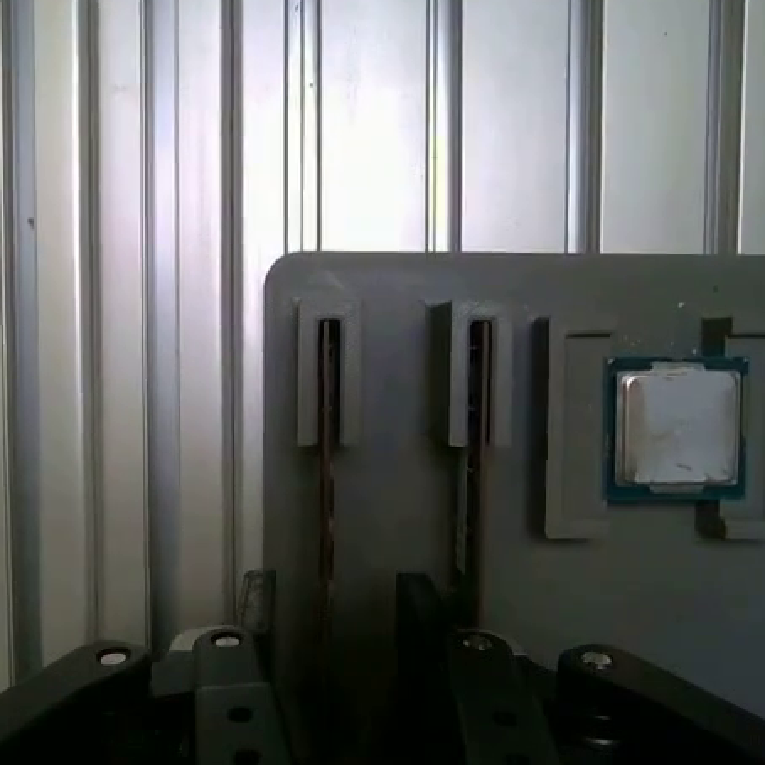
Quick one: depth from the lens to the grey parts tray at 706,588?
Approximately 0.181 m
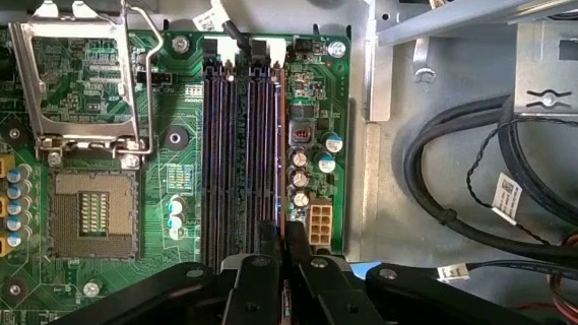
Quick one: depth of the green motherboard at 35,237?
Approximately 0.189 m
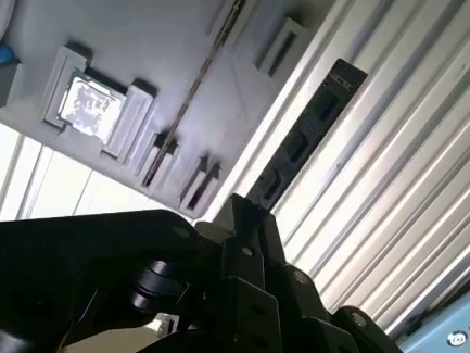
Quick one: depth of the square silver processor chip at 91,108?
Approximately 0.283 m
